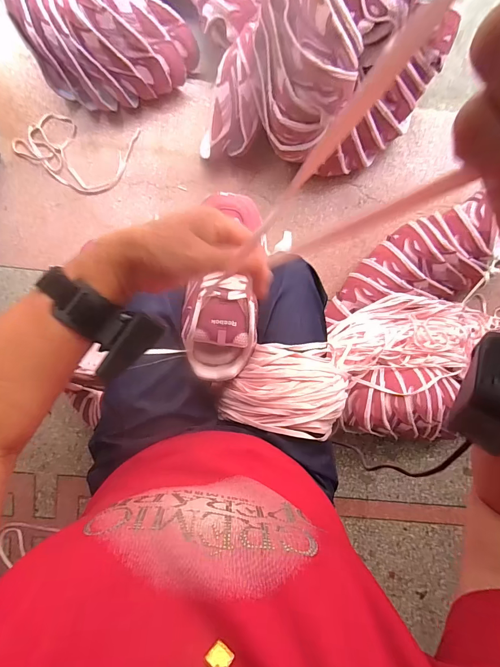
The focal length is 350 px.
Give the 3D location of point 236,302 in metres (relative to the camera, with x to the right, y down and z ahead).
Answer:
(-0.019, -0.033, 0.496)

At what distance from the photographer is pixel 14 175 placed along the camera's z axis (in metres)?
0.973

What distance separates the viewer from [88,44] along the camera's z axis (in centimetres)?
90.3

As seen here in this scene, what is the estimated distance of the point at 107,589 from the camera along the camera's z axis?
0.561 ft

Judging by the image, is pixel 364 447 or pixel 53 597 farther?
pixel 364 447

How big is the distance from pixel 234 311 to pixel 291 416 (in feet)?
0.542

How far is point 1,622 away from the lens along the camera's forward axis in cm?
15.7

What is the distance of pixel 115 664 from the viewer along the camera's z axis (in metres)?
0.146

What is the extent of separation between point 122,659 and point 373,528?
1020mm

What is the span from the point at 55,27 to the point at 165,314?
0.771 m

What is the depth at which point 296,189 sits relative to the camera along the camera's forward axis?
3.363 feet

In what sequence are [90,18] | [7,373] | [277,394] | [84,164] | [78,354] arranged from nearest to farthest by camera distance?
[7,373] < [78,354] < [277,394] < [90,18] < [84,164]

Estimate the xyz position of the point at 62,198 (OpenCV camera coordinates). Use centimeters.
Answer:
(-48.6, -32.8, 98.4)

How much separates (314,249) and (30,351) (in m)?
0.853

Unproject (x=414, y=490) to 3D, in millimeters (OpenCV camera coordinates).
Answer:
(481, 470, 964)

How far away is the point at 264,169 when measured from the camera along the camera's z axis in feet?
3.363

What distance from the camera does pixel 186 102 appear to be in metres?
1.049

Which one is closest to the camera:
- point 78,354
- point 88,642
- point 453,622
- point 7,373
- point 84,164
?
point 88,642

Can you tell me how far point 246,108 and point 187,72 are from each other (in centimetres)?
23.8

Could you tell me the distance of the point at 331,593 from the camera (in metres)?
0.186

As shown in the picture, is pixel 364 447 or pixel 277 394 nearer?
pixel 277 394

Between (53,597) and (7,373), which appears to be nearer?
(53,597)

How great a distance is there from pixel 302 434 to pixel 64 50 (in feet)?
3.237
